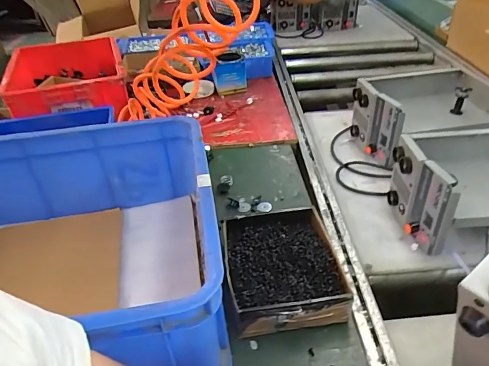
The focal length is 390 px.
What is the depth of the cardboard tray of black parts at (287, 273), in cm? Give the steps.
Endpoints: (224, 289), (342, 270)
Real span ~ 19.3 cm
Span in the image = sqrt((342 - 224)**2 + (289 - 270)**2) = 120 px
Distance from the camera = focal length * real span / span in the image = 390 * 19.3 / 120 = 62.7 cm
